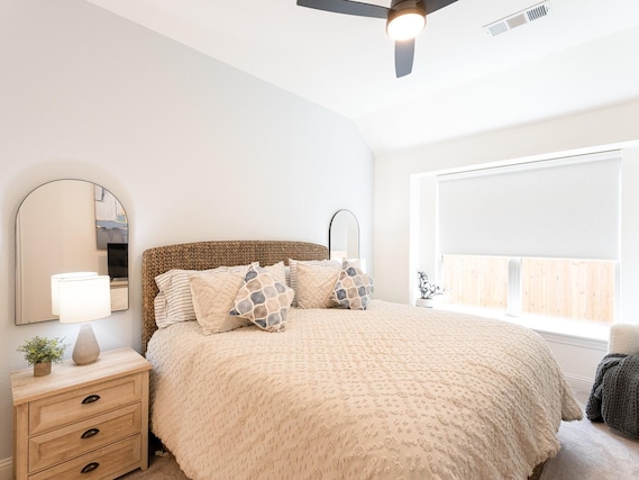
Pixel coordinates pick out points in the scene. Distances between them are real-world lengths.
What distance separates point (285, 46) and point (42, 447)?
2.96m

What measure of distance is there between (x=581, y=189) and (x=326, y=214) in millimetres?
2549

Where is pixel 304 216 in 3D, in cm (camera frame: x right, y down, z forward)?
(-17, -26, 351)

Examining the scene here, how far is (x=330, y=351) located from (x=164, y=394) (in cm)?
104

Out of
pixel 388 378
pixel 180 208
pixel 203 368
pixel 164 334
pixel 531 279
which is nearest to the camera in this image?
pixel 388 378

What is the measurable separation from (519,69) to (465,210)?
1.64 meters

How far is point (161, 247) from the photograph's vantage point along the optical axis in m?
2.28

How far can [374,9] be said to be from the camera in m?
1.82

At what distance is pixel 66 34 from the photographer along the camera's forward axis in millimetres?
1932

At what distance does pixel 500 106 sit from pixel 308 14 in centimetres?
214

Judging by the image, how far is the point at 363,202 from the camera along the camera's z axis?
4350 millimetres

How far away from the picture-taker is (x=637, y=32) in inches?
95.1

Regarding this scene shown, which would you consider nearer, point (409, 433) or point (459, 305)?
point (409, 433)

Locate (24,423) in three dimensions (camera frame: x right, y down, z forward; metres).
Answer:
(-1.35, 0.83, 1.41)

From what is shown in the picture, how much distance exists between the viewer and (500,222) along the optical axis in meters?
3.84

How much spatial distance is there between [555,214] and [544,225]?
0.15 m

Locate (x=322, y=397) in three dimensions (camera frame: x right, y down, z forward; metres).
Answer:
(0.01, 0.57, 1.17)

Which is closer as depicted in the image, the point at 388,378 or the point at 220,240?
the point at 388,378

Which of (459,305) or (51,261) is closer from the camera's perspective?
(51,261)

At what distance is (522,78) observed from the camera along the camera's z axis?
2.96 meters

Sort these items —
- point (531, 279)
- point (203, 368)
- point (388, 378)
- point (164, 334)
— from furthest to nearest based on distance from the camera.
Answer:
point (531, 279), point (164, 334), point (203, 368), point (388, 378)

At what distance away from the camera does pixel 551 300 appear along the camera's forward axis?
3.61m

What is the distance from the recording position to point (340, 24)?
91.4 inches
